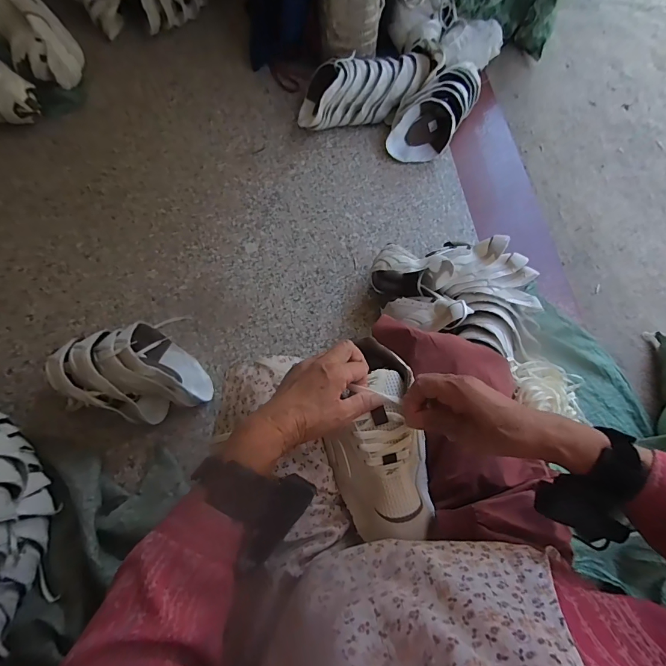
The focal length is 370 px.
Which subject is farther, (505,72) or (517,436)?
(505,72)

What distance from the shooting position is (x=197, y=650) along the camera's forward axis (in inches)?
10.69

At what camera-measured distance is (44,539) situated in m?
0.730

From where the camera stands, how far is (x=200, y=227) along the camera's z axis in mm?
1010

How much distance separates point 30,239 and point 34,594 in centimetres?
81.3

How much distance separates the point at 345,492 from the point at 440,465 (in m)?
0.113

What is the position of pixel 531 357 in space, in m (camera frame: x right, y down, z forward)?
(0.453, 0.054, 0.813)

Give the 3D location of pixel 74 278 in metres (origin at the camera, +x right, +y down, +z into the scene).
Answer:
(-0.651, -0.139, 0.954)

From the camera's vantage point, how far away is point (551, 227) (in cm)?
103.1

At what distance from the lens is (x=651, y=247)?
1.105 m

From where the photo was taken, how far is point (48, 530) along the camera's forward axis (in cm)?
74.0

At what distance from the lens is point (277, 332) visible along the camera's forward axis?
0.907 meters

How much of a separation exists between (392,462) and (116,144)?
122.7 cm

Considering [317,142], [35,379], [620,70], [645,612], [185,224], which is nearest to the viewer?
[645,612]

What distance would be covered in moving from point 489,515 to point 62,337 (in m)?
0.974

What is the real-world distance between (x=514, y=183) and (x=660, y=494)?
42.50 inches

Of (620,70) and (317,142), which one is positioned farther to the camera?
(620,70)

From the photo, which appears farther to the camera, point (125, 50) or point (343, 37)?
point (125, 50)

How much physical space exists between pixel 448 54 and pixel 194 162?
0.870m

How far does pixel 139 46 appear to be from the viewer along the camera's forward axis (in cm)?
125.3

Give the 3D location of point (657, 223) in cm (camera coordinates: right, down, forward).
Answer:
(107.1, -36.1, 114.4)

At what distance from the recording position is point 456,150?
1242mm

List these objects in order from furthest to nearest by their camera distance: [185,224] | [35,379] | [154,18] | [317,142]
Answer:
[154,18], [317,142], [185,224], [35,379]
